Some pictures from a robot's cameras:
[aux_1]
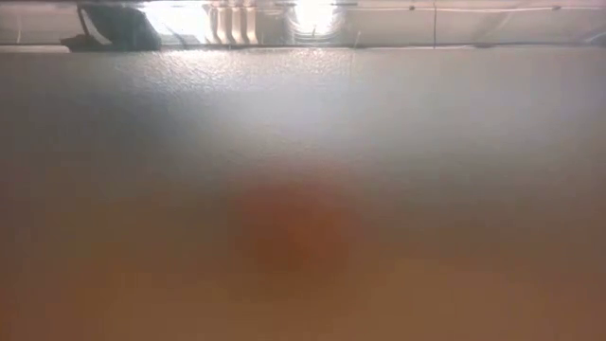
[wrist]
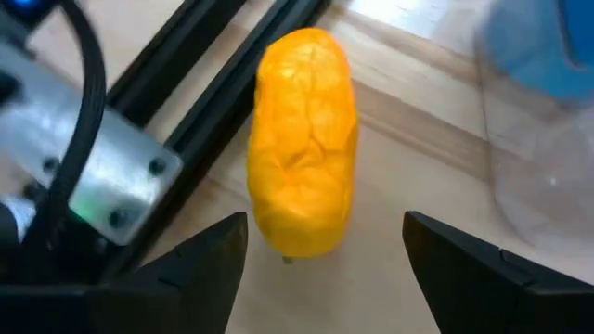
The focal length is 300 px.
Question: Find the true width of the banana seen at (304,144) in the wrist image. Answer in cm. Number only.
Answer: 4.5

